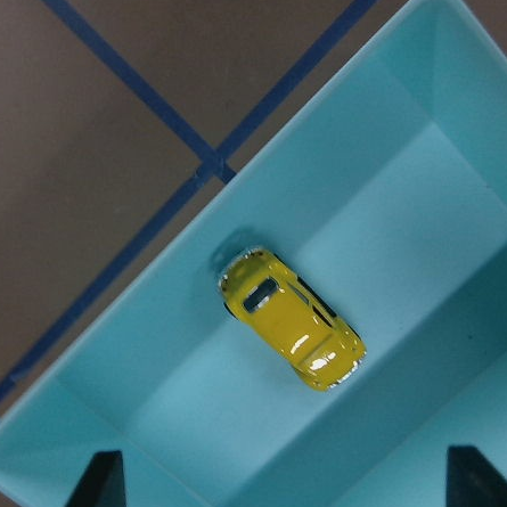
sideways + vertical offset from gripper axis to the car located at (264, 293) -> To line the gripper up with the car located at (264, 293) in its own frame, it should move 0.1 centimetres right and 2.8 centimetres up.
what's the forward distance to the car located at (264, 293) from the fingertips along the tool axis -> Depth-wise, along the approach, the car located at (264, 293) lies in front of the fingers by 16.2 centimetres.
